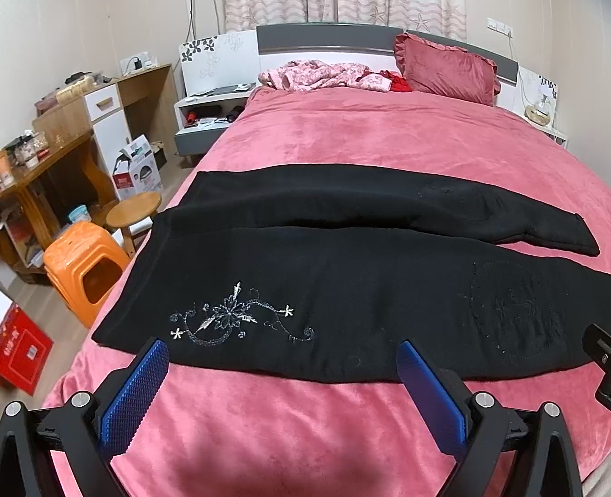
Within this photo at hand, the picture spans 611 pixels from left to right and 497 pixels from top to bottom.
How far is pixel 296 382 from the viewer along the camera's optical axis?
0.23m

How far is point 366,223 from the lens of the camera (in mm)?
352

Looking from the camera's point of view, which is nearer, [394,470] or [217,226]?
[394,470]

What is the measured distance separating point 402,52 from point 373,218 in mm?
1561

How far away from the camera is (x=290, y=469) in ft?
0.56

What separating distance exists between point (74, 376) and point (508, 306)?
0.51m

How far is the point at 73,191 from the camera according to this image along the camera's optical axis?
3.389 feet

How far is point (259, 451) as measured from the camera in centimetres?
18.1

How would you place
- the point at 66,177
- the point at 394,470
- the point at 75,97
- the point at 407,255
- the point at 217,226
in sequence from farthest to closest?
1. the point at 66,177
2. the point at 75,97
3. the point at 217,226
4. the point at 407,255
5. the point at 394,470

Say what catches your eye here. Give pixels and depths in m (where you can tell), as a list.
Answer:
- pink bed (374,142): 0.599 m
- cluttered desk (56,155): 0.705 m
- red pillow (447,69): 1.248 m
- red box (11,346)
- wooden stool (134,210): 0.882 m
- orange stool (79,264): 0.647 m

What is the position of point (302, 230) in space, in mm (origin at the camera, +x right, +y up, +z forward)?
(-4, 22, 348)

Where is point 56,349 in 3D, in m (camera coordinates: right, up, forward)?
(-0.885, -0.352, 0.647)

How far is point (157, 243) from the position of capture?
0.37 metres

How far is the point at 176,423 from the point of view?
0.19 meters

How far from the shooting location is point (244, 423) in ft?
0.65

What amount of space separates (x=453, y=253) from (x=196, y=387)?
32.7cm

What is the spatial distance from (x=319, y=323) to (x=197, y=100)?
1615 millimetres

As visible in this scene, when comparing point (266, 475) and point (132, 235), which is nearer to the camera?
point (266, 475)
